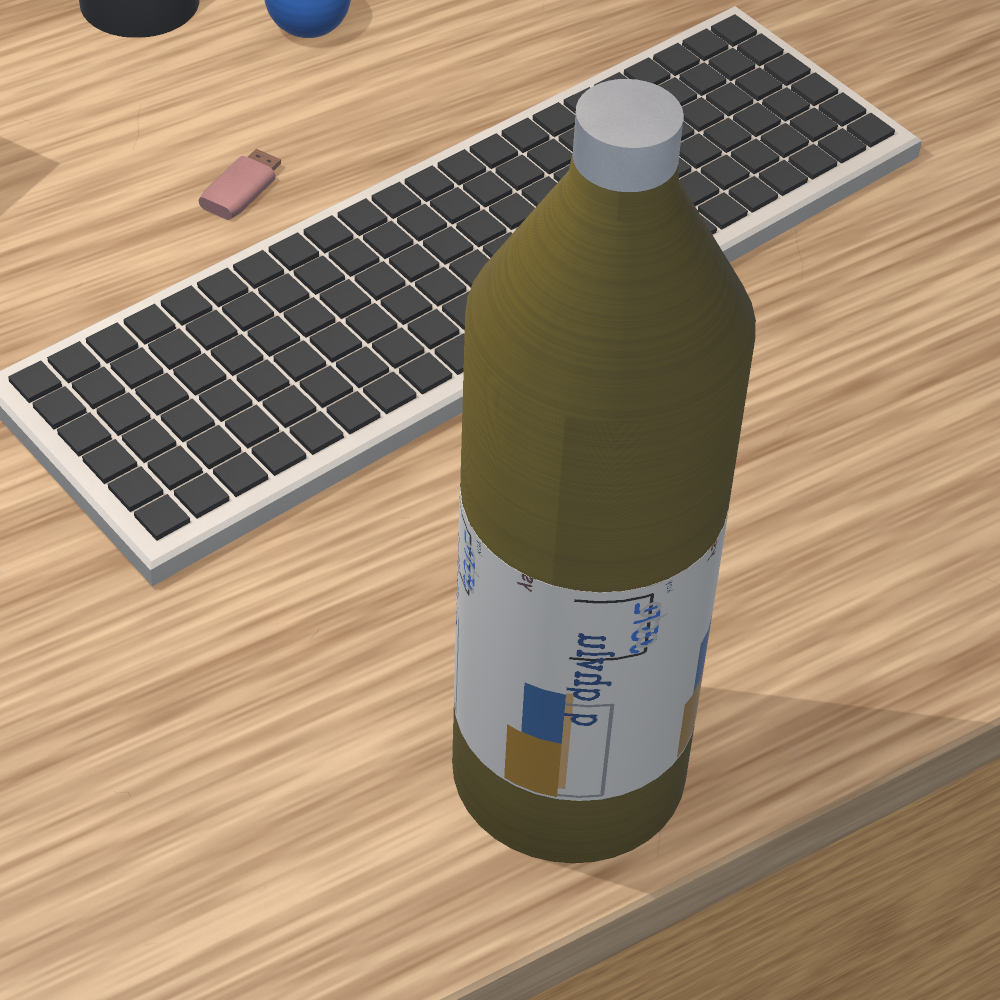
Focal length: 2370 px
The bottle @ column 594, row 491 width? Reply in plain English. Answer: Somewhere near 8.5 cm.
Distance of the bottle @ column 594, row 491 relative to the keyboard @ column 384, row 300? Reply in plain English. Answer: I'd say 33.9 cm.
